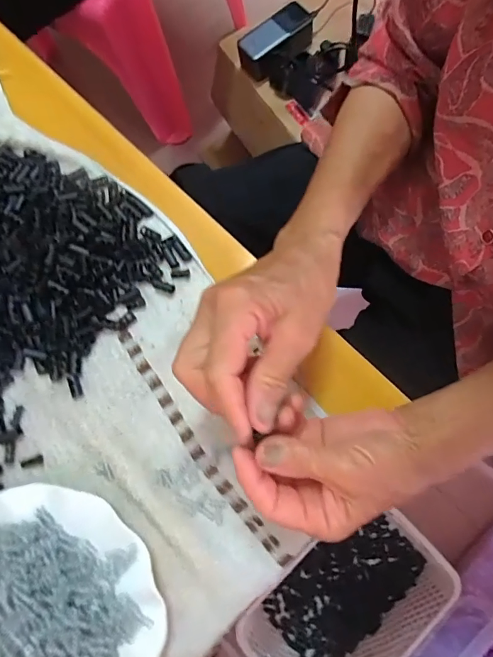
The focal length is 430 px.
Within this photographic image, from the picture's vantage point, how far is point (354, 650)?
74.5 cm

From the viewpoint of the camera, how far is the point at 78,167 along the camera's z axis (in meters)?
0.416

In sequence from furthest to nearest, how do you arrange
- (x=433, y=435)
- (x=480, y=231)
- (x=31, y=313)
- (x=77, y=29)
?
(x=77, y=29) > (x=31, y=313) > (x=480, y=231) > (x=433, y=435)

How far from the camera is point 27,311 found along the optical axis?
14.53 inches

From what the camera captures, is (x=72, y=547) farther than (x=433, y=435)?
Yes

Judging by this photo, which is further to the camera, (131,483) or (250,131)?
(250,131)

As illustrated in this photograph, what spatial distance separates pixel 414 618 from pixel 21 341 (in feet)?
2.280

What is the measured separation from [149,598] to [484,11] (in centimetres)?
43.8

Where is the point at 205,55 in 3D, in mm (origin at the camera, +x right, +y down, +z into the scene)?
(-98, -701, 1069)

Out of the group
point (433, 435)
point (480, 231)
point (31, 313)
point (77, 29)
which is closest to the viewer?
point (433, 435)

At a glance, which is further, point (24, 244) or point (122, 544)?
point (24, 244)

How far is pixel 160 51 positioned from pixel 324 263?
0.777 meters

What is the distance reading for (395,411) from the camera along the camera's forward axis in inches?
12.32

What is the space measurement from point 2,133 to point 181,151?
0.581m

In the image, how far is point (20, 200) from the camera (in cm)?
38.8

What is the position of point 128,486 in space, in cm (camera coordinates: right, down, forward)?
(-8.9, 12.0, 34.9)

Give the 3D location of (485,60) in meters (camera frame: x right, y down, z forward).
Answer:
(0.154, -0.173, 0.256)

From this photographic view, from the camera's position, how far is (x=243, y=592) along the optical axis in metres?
0.336

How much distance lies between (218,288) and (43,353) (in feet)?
0.655

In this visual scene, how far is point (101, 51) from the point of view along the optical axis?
30.94 inches

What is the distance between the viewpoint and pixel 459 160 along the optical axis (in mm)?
320

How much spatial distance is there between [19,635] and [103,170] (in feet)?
1.205

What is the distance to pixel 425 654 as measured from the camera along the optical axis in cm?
67.4
